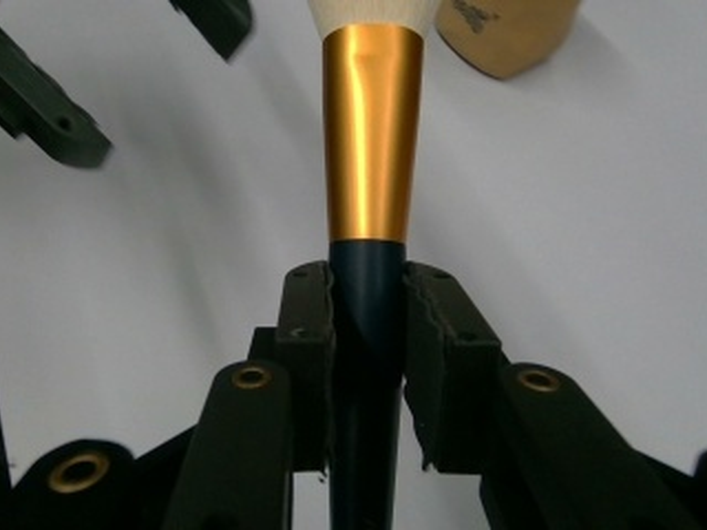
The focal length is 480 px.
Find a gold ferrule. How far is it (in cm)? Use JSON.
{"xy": [372, 49], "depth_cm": 8.7}
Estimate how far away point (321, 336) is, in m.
0.068
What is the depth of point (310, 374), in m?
0.069
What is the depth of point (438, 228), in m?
0.252
